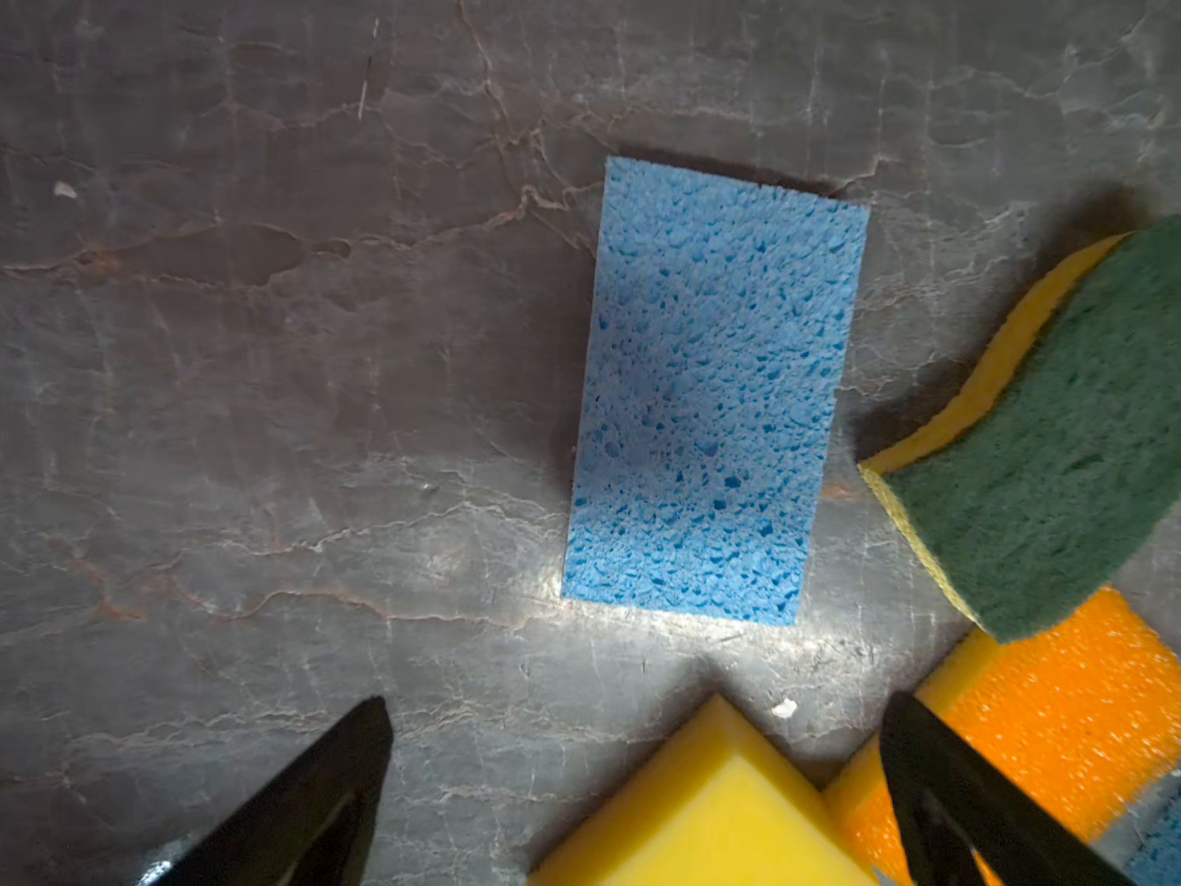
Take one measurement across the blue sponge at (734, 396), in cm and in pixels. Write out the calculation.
Actual span ≈ 7.4 cm
Edges: (585, 377), (834, 410)
Apparent span = √((834 − 585)² + (410 − 377)²) = 251 px
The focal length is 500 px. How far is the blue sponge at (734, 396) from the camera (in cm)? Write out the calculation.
Depth = focal length × actual span / apparent span = 500 × 7.4 / 251 = 14.7 cm
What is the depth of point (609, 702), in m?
0.175
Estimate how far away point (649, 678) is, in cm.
17.4
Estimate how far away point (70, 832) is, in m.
0.172
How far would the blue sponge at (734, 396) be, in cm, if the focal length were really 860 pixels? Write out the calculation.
Depth = focal length × actual span / apparent span = 860 × 7.4 / 251 = 25.4 cm
